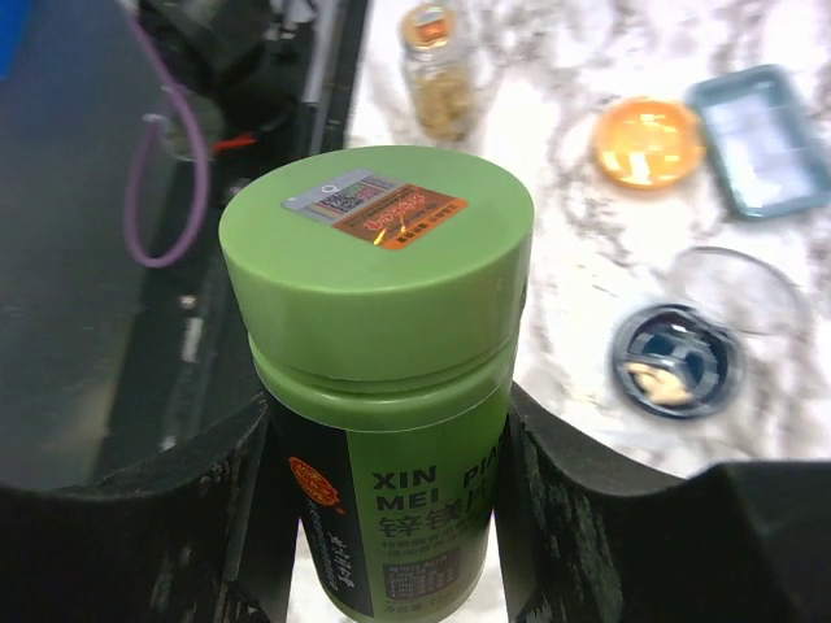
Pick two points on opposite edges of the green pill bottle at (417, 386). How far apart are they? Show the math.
Real size ≈ 4.2 cm
Edge pixels: (258, 371), (508, 395)
Apparent size = √((508 − 258)² + (395 − 371)²) = 251 px
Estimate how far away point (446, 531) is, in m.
0.101
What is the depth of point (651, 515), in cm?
4.4
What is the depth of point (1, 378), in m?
0.427
